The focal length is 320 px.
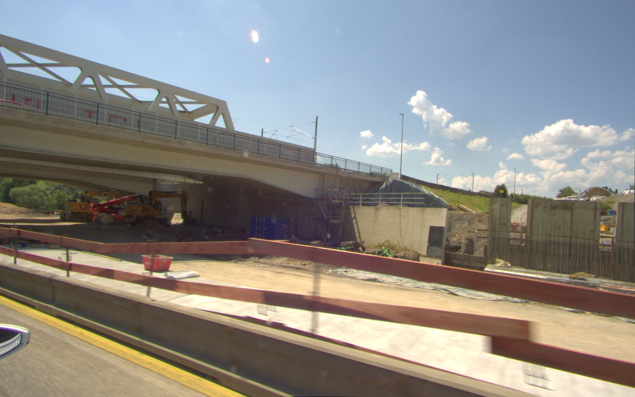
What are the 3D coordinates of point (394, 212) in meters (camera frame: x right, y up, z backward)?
(6.85, -0.68, -29.17)

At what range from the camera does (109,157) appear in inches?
837

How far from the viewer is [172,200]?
48330 mm

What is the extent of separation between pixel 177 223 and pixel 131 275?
3753 centimetres

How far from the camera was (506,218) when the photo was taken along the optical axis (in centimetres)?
2490

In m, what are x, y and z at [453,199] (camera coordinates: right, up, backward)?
(20.75, 0.72, -49.54)

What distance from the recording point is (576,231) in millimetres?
22637

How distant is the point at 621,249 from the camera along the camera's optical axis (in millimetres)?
21343

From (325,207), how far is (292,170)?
4.71 meters

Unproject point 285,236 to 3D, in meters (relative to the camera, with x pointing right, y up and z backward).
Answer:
(-3.07, -2.87, -30.45)

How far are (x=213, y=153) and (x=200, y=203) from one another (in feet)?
72.9

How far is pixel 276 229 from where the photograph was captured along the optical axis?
94.8ft

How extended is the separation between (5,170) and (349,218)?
137ft

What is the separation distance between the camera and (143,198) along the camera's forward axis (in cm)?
4437

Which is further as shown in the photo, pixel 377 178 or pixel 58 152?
pixel 377 178

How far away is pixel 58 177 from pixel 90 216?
24.6 ft

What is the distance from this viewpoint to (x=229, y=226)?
41964 mm

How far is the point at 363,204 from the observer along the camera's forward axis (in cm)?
3761

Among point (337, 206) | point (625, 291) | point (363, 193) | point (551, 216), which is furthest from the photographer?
point (363, 193)

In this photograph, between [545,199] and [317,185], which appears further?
[317,185]

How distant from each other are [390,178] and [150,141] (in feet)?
95.0

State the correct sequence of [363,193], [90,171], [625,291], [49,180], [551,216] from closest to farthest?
[625,291], [551,216], [363,193], [90,171], [49,180]

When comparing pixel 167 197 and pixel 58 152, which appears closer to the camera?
pixel 58 152
